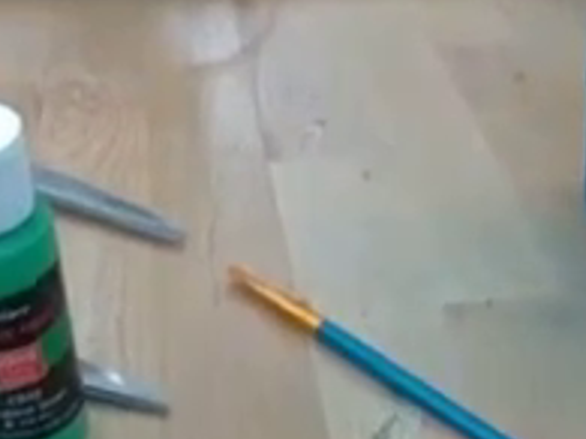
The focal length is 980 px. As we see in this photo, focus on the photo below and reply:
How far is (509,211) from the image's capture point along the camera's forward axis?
0.373 meters

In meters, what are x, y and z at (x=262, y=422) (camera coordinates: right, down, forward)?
(-0.009, 0.059, 0.279)

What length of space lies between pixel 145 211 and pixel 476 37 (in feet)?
0.724

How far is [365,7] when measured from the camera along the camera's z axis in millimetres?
533

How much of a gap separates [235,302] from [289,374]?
1.56 inches

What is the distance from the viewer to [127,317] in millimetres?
318

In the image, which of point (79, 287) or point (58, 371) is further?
point (79, 287)

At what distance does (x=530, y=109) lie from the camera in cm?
43.9

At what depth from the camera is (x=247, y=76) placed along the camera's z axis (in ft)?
1.526

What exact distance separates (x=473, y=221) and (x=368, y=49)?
15.2 cm

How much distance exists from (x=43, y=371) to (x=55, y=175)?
0.496ft

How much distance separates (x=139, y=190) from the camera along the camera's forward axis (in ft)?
1.254

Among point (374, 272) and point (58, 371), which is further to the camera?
point (374, 272)

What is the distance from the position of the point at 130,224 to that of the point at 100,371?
80 millimetres

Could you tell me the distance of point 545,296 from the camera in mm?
330

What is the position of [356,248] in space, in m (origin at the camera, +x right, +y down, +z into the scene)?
(0.022, 0.011, 0.352)

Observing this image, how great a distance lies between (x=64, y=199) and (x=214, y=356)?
0.102m

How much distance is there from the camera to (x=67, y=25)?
51.0cm

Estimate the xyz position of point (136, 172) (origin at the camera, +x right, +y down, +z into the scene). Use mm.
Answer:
(-62, -18, 393)

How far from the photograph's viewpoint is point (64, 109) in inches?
17.13
